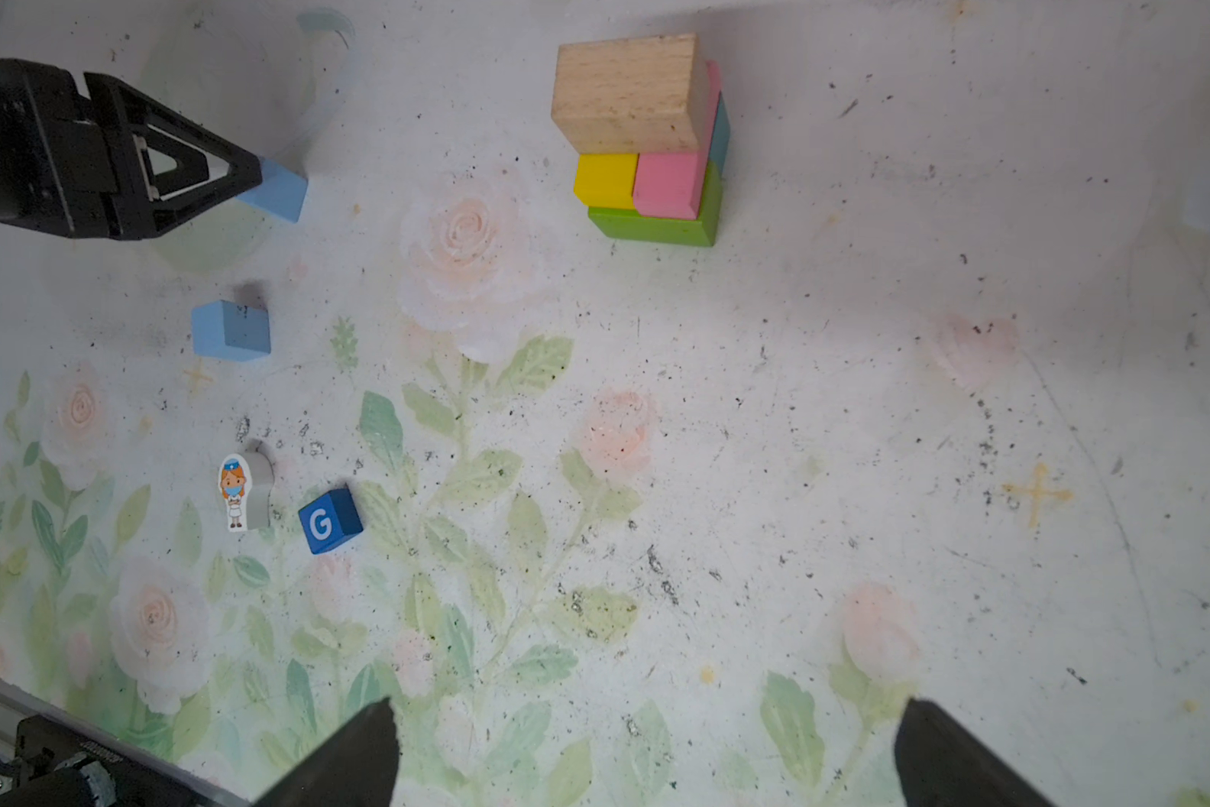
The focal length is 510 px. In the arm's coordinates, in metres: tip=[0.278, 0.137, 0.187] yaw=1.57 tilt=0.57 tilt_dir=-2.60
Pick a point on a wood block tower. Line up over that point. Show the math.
Wood block tower: pixel (644, 142)
Spot straight below the gripper: (752, 548)
Gap right in the picture ~ -0.038 m
Gap up in the picture ~ 0.173 m
Picture right, in the arm's axes = (cos(yaw), sin(yaw)) = (cos(1.57), sin(1.57)) = (0.001, 1.000)
Picture up, in the arm's axes = (-sin(yaw), cos(yaw)) = (-1.000, 0.001)
Move = gap right * picture right + gap up * picture up = -0.038 * (0.001, 1.000) + 0.173 * (-1.000, 0.001) = (-0.173, -0.038) m
Goal = tip + move = (0.278, 0.137) + (-0.173, -0.038) = (0.105, 0.099) m
Distance to move = sqrt((-0.173)**2 + (-0.038)**2) = 0.177 m
Lined up before moving (within 0.02 m)? 0.177 >= 0.02, so no
